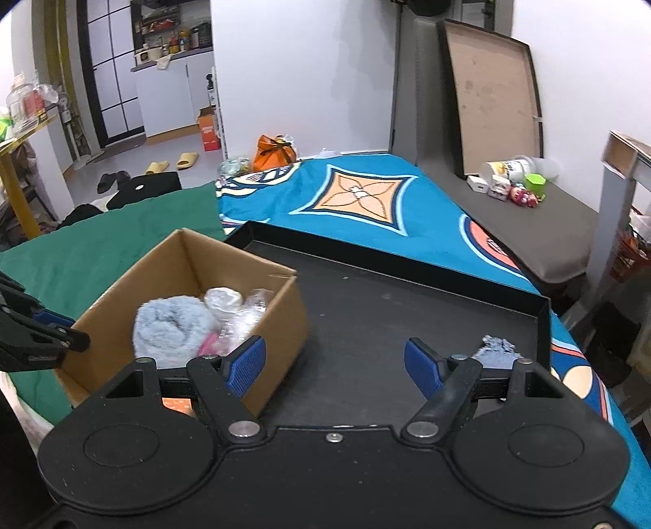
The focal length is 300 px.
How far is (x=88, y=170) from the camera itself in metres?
1.837

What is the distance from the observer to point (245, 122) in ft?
4.039

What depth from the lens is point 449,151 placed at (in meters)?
0.616

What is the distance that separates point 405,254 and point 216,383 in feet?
1.075

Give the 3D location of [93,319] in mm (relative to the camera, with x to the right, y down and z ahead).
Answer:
(-202, 42, 192)

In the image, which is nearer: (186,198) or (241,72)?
(186,198)

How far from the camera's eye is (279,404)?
236 millimetres

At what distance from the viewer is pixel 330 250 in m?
0.355

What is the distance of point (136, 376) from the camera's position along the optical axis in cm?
7.6

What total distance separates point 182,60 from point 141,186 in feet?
4.731

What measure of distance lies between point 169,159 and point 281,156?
3.432ft

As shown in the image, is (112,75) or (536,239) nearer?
(536,239)

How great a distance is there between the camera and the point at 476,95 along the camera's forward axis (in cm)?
56.4

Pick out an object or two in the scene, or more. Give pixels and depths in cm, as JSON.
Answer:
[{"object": "black tray", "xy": [407, 318], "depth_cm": 29.6}]

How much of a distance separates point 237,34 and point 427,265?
127.7cm

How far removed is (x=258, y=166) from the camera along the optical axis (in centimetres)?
123.1

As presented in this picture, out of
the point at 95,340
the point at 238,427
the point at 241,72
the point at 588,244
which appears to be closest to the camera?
the point at 238,427

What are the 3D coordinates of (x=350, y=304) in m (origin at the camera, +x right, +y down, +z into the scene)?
(0.016, 0.037, 0.314)
